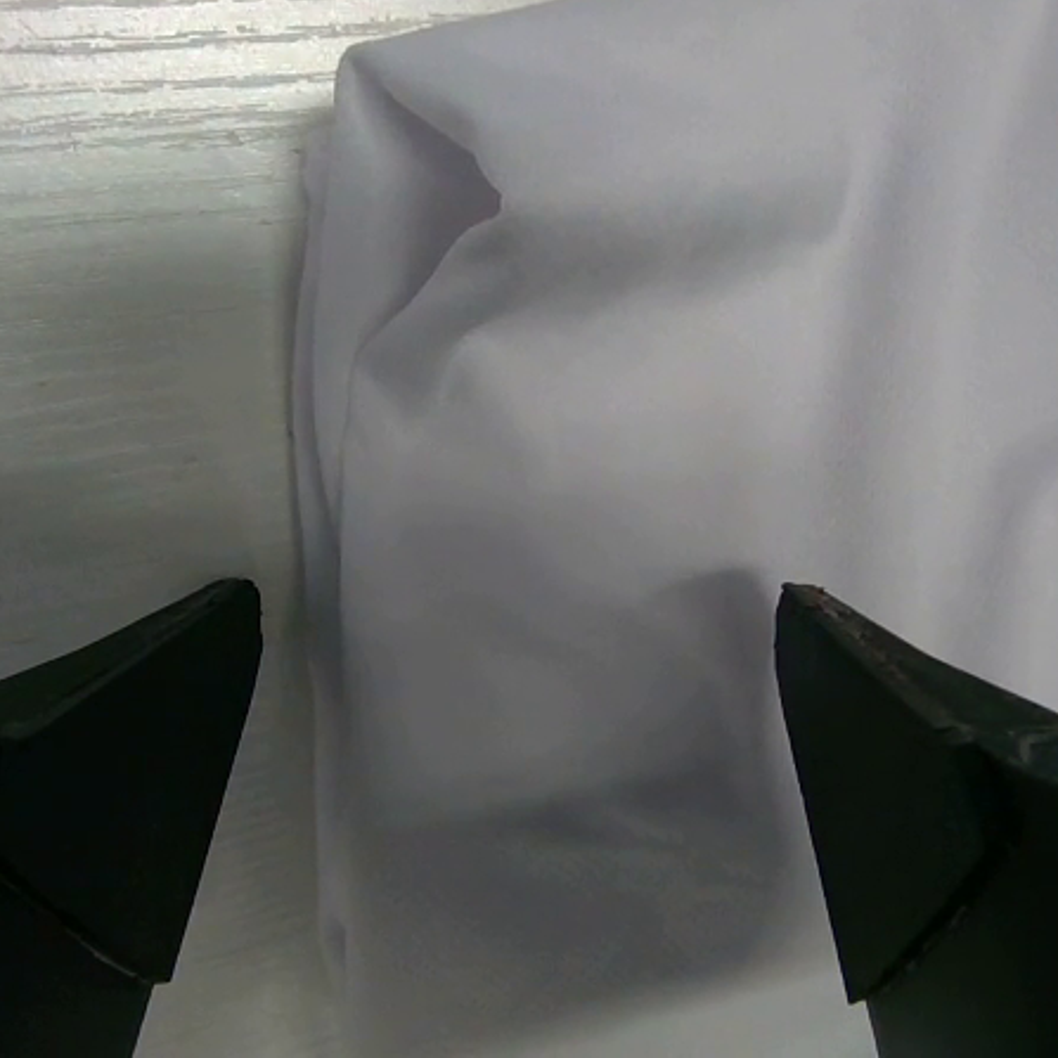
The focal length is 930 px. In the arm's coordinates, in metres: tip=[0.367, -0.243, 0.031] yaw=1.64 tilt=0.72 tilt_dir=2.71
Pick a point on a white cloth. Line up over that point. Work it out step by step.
White cloth: at (881, 278)
Where the gripper would land: (505, 597)
Error right in the picture ≈ 0.070 m
Error up in the picture ≈ 0.049 m
Picture right, in the arm's axes = (cos(yaw), sin(yaw)) = (cos(1.64), sin(1.64)) = (-0.069, 0.998)
Picture up, in the arm's axes = (-sin(yaw), cos(yaw)) = (-0.998, -0.069)
Move = error right × picture right + error up × picture up = 0.070 × (-0.069, 0.998) + 0.049 × (-0.998, -0.069) = (-0.054, 0.066) m
Goal = tip + move = (0.367, -0.243) + (-0.054, 0.066) = (0.313, -0.177) m
Distance to move = √((-0.054)² + 0.066²) = 0.085 m
Lined up already (within 0.02 m)? 0.085 ≥ 0.02, so no
